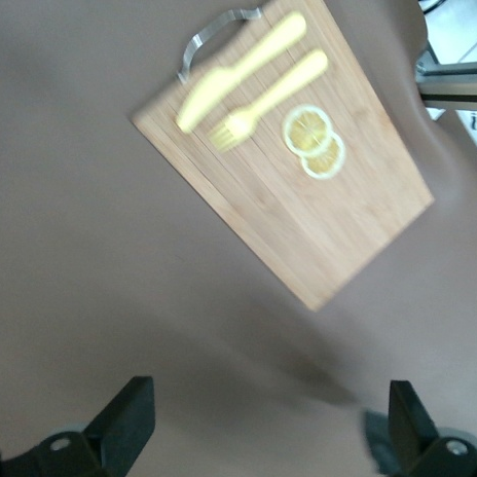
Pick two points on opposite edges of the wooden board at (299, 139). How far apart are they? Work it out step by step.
Real span ≈ 32.5 cm
Opposite edges: (218, 52), (391, 239)
Apparent span = √((391 − 218)² + (239 − 52)²) = 255 px
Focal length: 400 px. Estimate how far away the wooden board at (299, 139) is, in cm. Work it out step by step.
Distance = focal length × real span / apparent span = 400 × 32.5 / 255 = 51.0 cm
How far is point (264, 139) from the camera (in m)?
0.449
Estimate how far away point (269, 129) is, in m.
0.447
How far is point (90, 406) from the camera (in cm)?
49.6
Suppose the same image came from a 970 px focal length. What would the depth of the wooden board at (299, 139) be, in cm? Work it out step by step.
Distance = focal length × real span / apparent span = 970 × 32.5 / 255 = 123.6 cm
